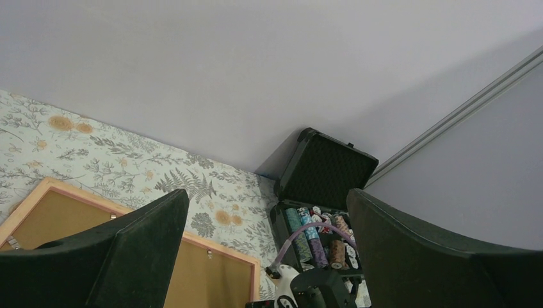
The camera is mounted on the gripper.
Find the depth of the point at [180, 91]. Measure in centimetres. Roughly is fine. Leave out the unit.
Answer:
59
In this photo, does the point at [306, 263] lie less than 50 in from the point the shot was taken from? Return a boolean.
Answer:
true
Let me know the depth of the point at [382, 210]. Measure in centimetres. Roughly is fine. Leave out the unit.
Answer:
11
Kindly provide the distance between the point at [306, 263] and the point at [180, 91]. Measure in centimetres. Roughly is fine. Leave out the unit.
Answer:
50
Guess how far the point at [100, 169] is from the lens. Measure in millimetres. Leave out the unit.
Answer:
536
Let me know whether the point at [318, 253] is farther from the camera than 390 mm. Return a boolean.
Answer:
true
